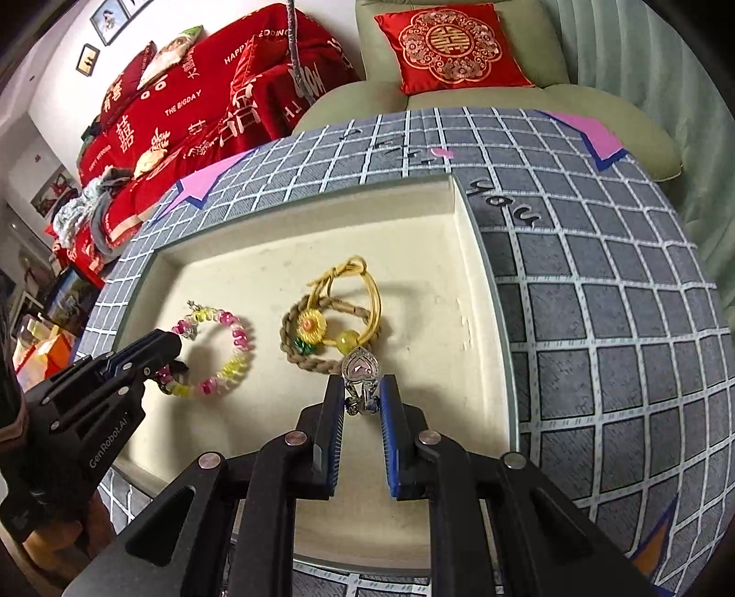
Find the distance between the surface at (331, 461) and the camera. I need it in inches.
Approx. 2.7 inches
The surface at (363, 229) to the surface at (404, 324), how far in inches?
Approx. 3.3 inches
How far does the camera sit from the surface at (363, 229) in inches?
Approx. 7.9 inches
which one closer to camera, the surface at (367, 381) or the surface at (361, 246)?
The surface at (367, 381)
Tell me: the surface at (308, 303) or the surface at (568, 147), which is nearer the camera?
The surface at (308, 303)
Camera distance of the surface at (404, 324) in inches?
Approx. 6.1 inches
